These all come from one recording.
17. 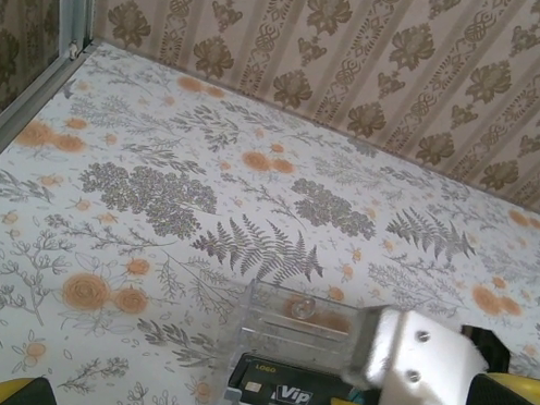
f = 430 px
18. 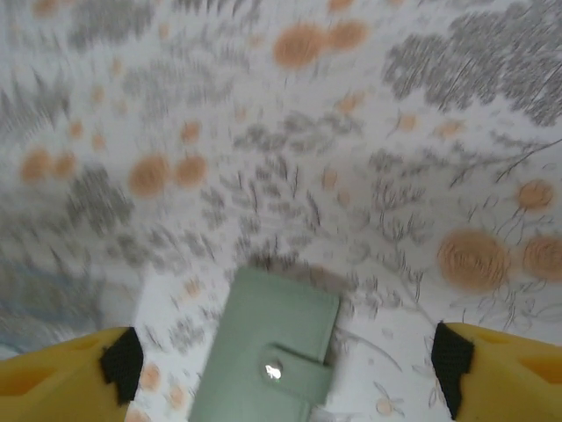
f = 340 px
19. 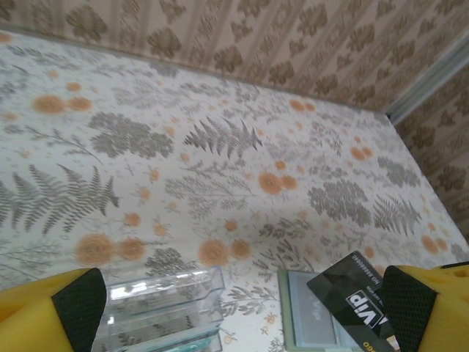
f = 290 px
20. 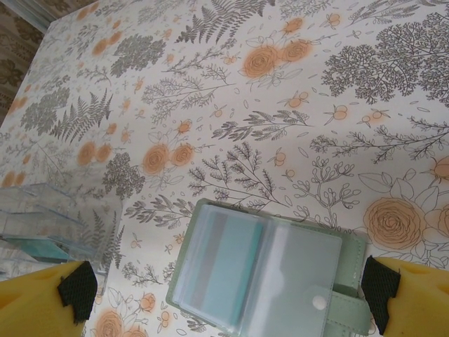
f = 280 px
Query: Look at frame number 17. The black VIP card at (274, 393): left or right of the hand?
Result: right
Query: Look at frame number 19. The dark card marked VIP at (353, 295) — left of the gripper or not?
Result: nope
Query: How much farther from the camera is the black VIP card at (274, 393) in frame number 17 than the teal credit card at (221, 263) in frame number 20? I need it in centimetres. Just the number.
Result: 8.8
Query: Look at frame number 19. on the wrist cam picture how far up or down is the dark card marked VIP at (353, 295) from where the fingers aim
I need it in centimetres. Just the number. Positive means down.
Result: 10.9
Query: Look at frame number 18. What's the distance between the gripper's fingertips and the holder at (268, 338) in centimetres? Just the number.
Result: 13.6
